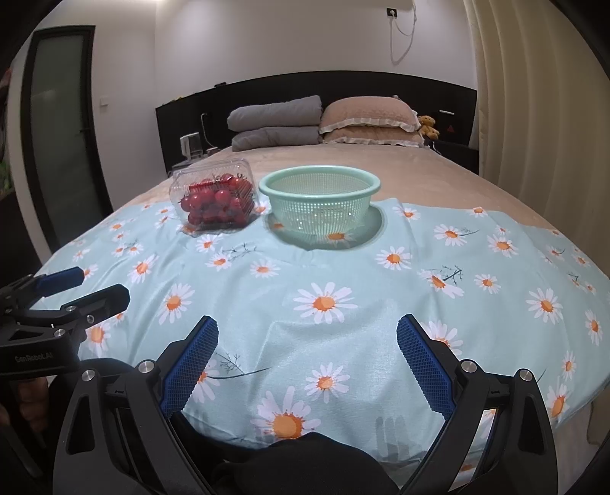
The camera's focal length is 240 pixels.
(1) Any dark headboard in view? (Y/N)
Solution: Y
